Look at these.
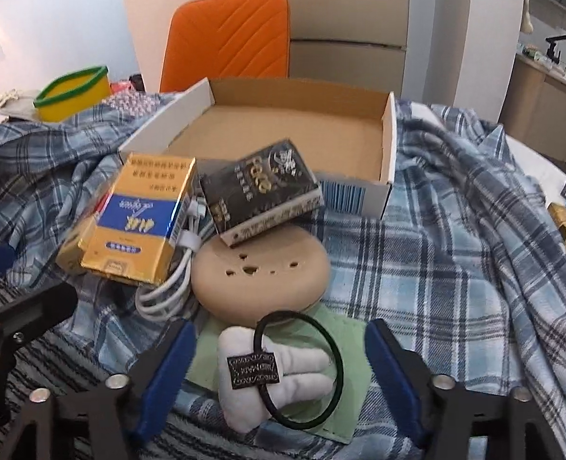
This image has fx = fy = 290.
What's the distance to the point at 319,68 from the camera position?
925 millimeters.
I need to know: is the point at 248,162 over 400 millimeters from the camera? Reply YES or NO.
NO.
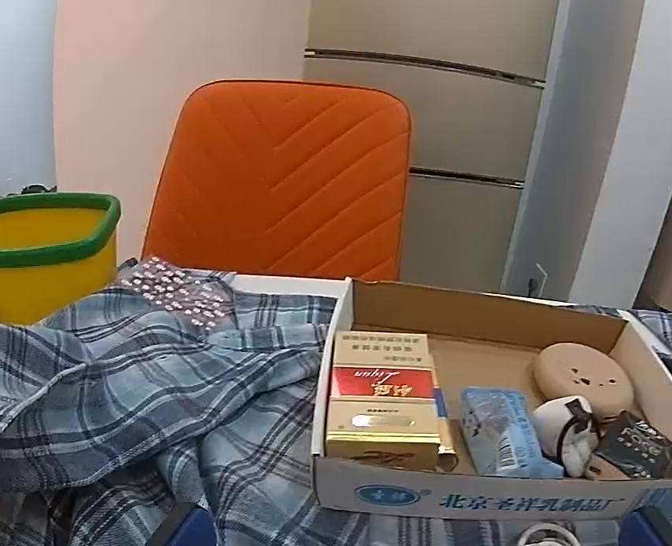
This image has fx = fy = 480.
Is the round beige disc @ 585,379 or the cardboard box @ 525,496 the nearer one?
The cardboard box.
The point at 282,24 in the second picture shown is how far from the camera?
1338 millimeters.
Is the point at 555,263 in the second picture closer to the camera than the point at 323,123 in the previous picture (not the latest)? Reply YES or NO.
NO.
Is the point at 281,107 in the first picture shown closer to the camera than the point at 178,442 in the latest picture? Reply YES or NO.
NO.
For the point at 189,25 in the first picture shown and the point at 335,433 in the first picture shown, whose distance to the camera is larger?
The point at 189,25 in the first picture shown.
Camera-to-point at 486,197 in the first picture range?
196 millimeters.
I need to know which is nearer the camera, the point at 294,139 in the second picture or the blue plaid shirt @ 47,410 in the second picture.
The blue plaid shirt @ 47,410 in the second picture.
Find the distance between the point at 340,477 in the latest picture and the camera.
208 millimeters.
